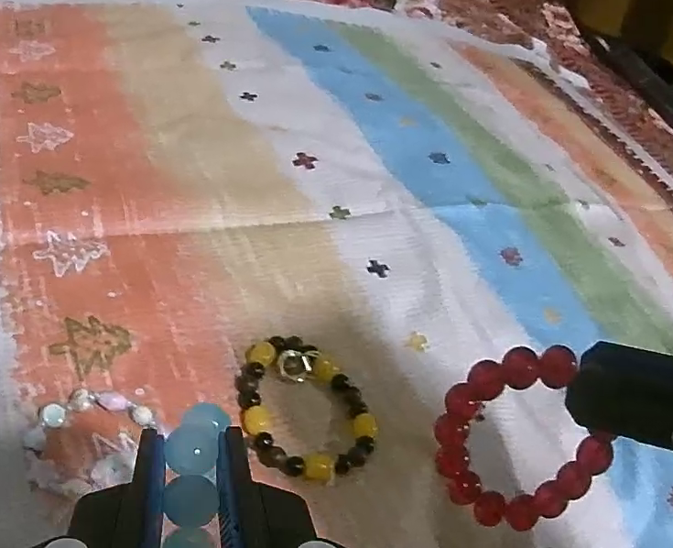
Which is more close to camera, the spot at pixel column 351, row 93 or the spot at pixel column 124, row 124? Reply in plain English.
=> Pretty sure it's the spot at pixel column 124, row 124.
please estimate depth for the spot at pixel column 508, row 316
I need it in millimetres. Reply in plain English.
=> The camera is 391 millimeters from the spot at pixel column 508, row 316.
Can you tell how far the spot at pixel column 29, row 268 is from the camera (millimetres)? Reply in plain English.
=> That's 277 millimeters.
